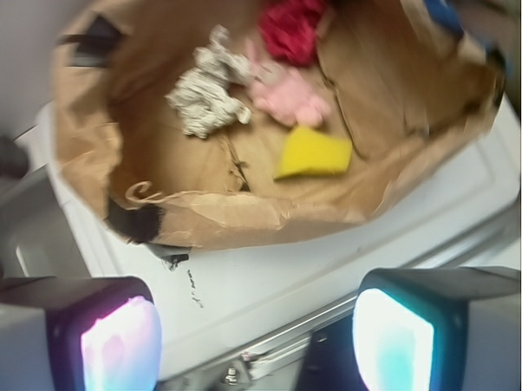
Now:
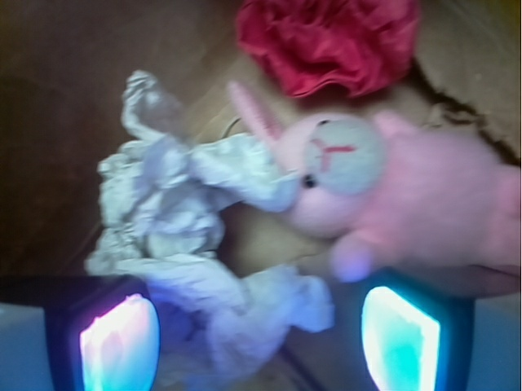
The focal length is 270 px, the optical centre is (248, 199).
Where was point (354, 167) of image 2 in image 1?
[270, 76]
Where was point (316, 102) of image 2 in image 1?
[279, 59]
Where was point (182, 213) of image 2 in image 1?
[219, 71]
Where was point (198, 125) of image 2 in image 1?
[231, 52]
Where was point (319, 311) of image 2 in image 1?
[247, 115]
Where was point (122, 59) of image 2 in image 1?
[212, 15]
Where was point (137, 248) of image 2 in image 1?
[203, 77]
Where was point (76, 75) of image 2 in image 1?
[194, 15]
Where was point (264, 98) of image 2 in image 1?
[261, 50]
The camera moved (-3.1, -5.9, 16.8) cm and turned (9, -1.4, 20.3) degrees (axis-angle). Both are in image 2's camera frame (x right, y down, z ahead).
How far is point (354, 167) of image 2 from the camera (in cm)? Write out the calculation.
Same point in image 1: (270, 76)
Lens distortion: small
With the camera's turn undone = (270, 76) rotated by (-9, 1.4, -20.3) degrees = (241, 122)
Disparity in x = 241 − 354 = -113 px
Pixels from centre = 241 − 248 = -7 px
Depth = (focal length × move right − pixels from centre × move ahead) / disparity = (270 × (-3.1) − (-7) × 16.8) / (-113) = (-837 − (-117.6)) / (-113) = -719.4 / (-113) = 6.4 cm
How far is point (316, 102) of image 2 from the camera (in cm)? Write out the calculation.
Same point in image 1: (279, 59)
Lens distortion: small
With the camera's turn undone = (279, 59) rotated by (-9, 1.4, -20.3) degrees = (243, 105)
Disparity in x = 243 − 316 = -73 px
Pixels from centre = 243 − 248 = -5 px
Depth = (focal length × move right − pixels from centre × move ahead) / disparity = (270 × (-3.1) − (-5) × 16.8) / (-73) = (-837 − (-84)) / (-73) = -753 / (-73) = 10.3 cm
